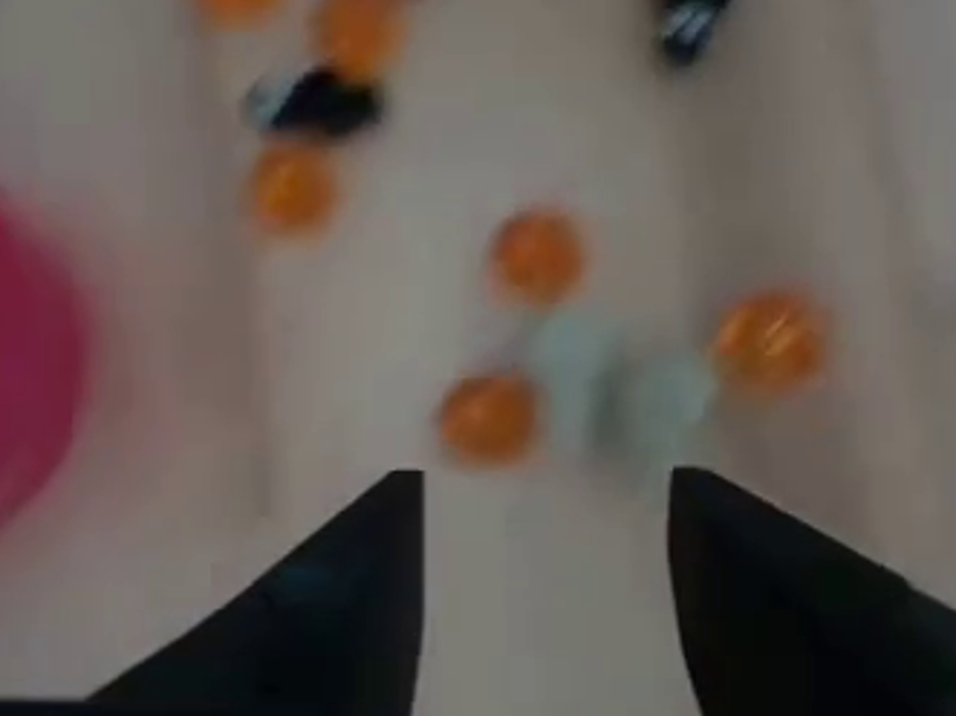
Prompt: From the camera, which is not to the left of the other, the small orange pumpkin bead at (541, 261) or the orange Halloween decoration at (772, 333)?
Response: the orange Halloween decoration

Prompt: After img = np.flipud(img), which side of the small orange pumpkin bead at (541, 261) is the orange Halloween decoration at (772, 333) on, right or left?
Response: right

